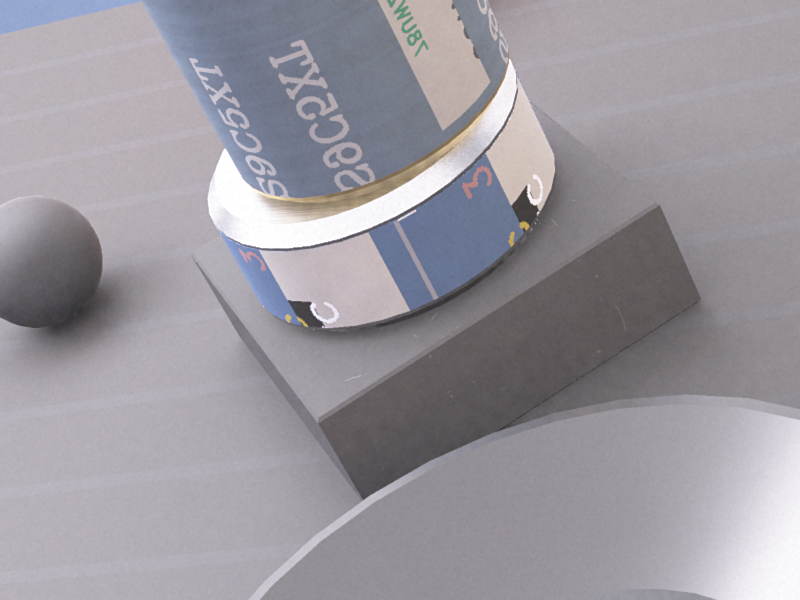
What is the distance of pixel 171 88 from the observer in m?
0.785

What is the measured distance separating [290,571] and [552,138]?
5.74 inches

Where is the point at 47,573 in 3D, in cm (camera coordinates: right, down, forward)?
(-9.2, 7.2, 59.7)

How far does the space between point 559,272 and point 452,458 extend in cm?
5.8

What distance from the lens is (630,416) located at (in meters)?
0.510

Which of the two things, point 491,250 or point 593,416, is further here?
point 491,250

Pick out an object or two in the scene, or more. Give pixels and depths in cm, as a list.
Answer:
- ball (46, 261): 66.8 cm

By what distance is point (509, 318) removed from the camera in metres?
0.551

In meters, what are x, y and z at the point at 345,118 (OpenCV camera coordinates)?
(-0.013, -0.042, 0.525)

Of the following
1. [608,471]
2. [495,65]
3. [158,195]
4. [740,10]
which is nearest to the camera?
[608,471]

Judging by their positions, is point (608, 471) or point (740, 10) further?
point (740, 10)

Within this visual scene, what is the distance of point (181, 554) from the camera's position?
579mm

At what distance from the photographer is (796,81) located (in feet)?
2.064

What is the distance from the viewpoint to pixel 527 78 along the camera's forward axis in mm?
691

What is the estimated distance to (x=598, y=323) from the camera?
561 millimetres

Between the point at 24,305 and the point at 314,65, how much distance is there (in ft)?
0.617

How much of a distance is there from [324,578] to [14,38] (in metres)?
0.415

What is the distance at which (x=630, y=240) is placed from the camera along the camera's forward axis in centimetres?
55.4
